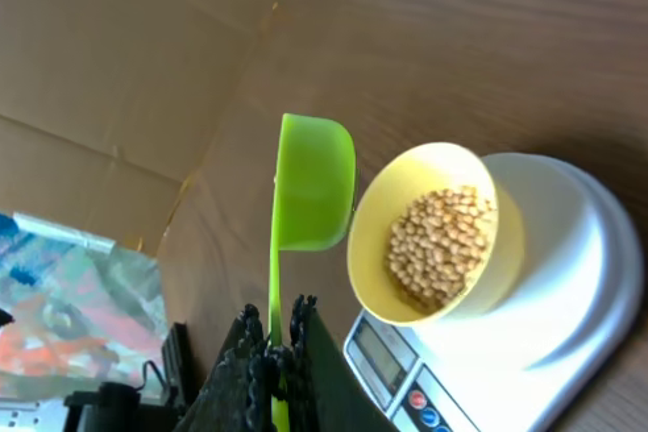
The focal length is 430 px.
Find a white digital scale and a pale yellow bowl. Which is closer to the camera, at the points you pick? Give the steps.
White digital scale: pixel (485, 373), depth ≈ 25.9 cm
Pale yellow bowl: pixel (437, 166), depth ≈ 29.3 cm
Compare the depths: 25.9 < 29.3
Answer: white digital scale
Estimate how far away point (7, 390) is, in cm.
109.8
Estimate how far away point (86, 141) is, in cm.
93.1
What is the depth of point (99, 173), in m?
0.967
